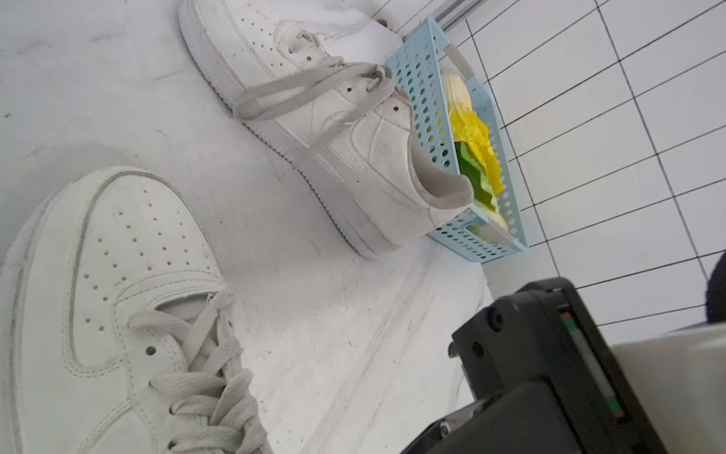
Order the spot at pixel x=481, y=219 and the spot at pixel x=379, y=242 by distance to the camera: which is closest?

The spot at pixel x=379, y=242.

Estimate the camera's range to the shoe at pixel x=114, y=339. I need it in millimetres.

147 mm.

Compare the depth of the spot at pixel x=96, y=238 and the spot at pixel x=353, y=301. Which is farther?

The spot at pixel x=353, y=301.

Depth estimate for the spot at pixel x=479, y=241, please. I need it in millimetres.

542 mm.

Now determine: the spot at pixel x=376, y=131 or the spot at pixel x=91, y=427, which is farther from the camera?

The spot at pixel x=376, y=131.

